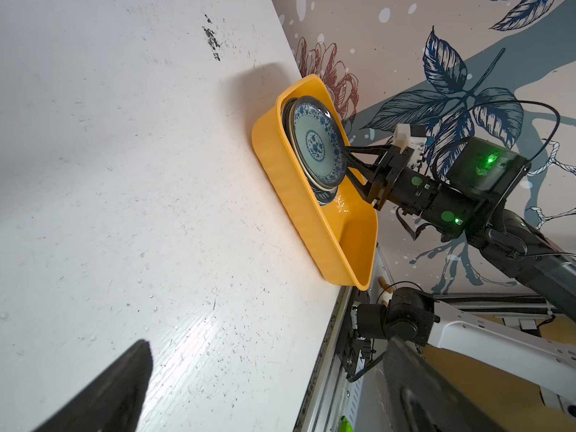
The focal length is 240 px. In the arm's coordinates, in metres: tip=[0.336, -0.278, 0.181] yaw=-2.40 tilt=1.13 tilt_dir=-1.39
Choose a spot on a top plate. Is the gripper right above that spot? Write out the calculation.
Top plate: at (318, 137)
Spot straight below the gripper: (110, 337)
Offset right in the image ≈ 0.252 m
Offset up in the image ≈ 0.297 m
Image right, in the arm's axes = (cos(yaw), sin(yaw)) = (cos(-2.40), sin(-2.40)) = (-0.737, -0.675)
Image up, in the arm's axes = (-sin(yaw), cos(yaw)) = (0.675, -0.737)
Move = offset right · image right + offset up · image up = 0.252 · (-0.737, -0.675) + 0.297 · (0.675, -0.737) = (0.015, -0.389) m
New position = tip + move = (0.336, -0.278) + (0.015, -0.389) = (0.351, -0.667) m
Distance to move = √(0.015² + (-0.389)²) = 0.389 m
Lined up (within 0.02 m)? 0.389 ≥ 0.02, so no
